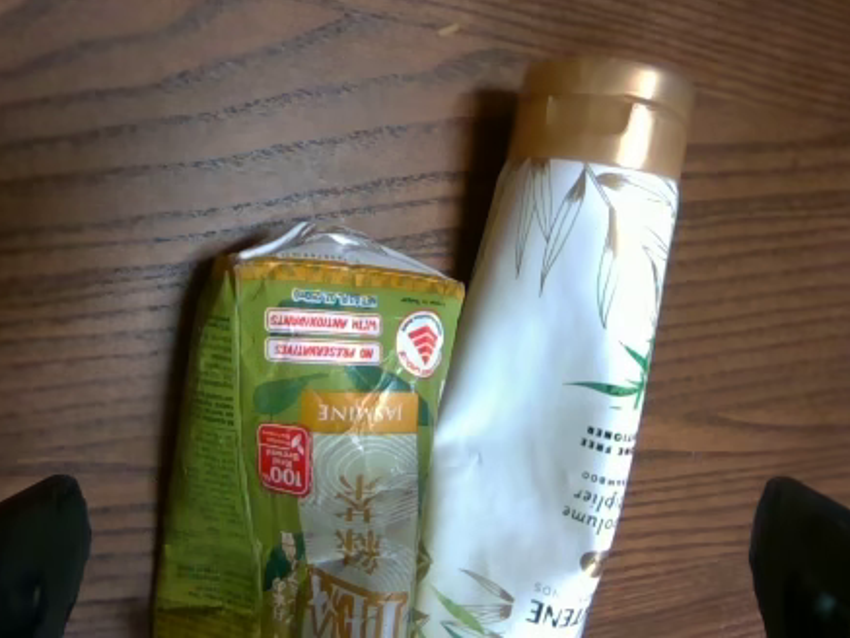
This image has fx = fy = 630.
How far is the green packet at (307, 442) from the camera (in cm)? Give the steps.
True size ≈ 5.7 cm
Edges: (179, 421), (426, 462)
Apparent size = √((426 − 179)² + (462 − 421)²) = 250 px
Depth = focal length × true size / apparent size = 630 × 5.7 / 250 = 14.4 cm
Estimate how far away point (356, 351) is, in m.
0.132
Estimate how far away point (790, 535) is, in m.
0.079
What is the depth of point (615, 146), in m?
0.159
